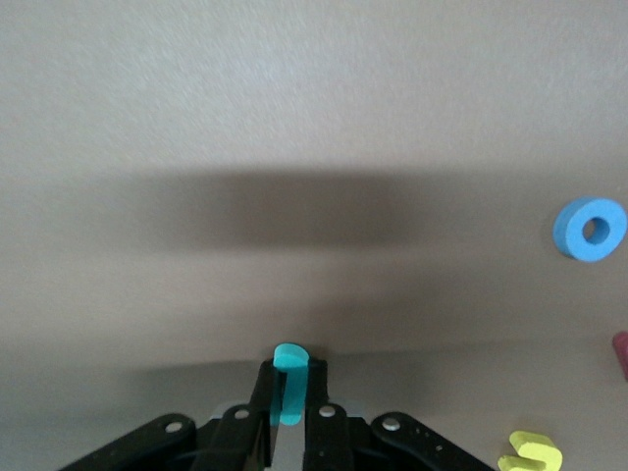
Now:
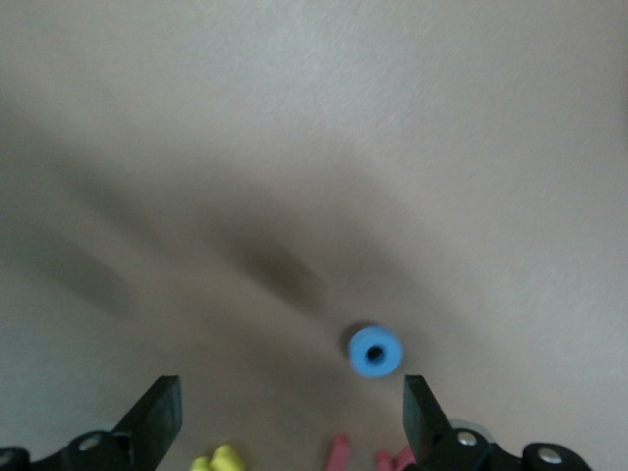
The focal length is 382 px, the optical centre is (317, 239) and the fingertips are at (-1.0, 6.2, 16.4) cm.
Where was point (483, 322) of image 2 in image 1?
out of view
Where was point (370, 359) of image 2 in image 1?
[590, 238]
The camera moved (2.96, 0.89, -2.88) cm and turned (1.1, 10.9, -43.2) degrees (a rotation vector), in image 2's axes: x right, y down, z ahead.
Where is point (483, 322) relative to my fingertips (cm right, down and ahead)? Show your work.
Same point in image 1: out of view, so can't triangulate
Depth by eye ≈ 19.2 cm
Right of the camera = (x - centre x) * depth / focal length = (483 - 317) * 19.2 / 382 = 8.3 cm
Down from the camera = (y - centre y) * depth / focal length = (322 - 239) * 19.2 / 382 = 4.2 cm
From the fingertips = (right, down, depth) - fingertips = (8.3, 4.2, 19.2) - (-1.0, 6.2, 16.4) = (9.3, -2.0, 2.8) cm
Between the fingers? no
